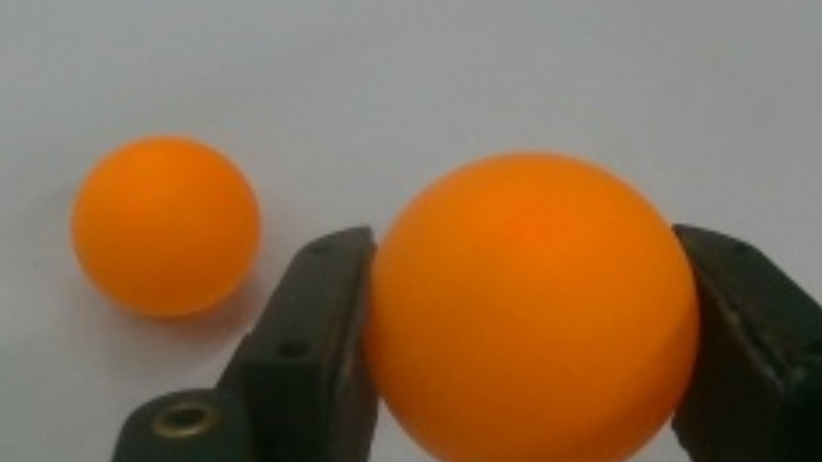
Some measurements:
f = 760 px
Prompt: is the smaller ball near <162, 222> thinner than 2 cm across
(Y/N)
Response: N

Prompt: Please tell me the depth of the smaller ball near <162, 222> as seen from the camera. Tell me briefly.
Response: From the lens, the smaller ball near <162, 222> is about 6 in away.

